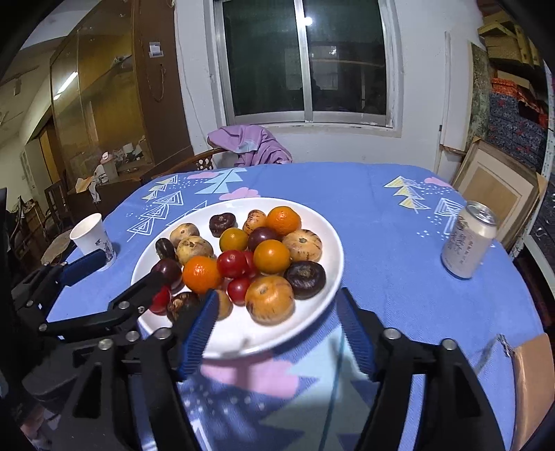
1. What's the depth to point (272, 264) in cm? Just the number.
21.0
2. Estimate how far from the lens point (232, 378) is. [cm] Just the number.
15.8
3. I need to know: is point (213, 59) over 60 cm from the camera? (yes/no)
Yes
